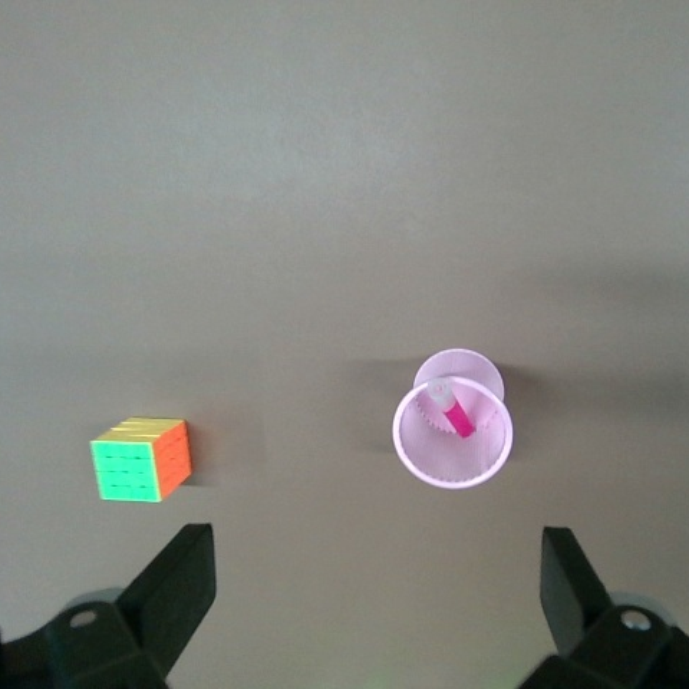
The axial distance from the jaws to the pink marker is 31.0 centimeters.
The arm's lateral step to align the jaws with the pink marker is 4.8 centimeters right.
